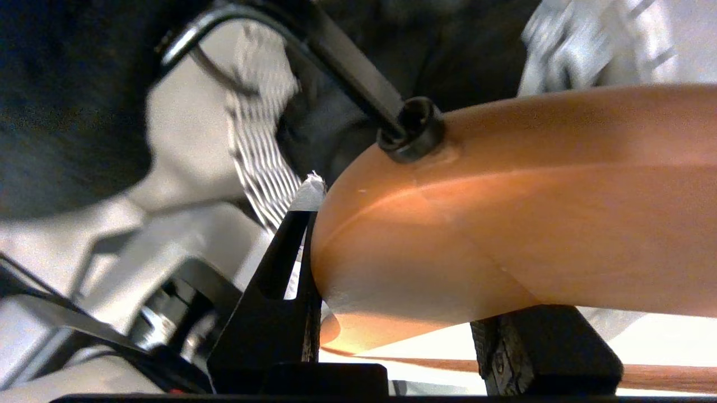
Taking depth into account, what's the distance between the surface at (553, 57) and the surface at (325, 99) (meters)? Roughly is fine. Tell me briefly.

Between the surface at (553, 57) and the surface at (325, 99), the distance is 0.21 m.

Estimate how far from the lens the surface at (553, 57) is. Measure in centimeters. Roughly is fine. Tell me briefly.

From the lens, the surface at (553, 57) is about 31 cm away.

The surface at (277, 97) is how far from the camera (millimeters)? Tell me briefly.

The depth of the surface at (277, 97) is 398 mm.

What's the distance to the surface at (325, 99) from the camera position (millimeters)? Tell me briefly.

Along the camera's viewing axis, the surface at (325, 99) is 349 mm out.

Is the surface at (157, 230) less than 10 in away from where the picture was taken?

no

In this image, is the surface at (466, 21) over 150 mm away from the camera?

yes

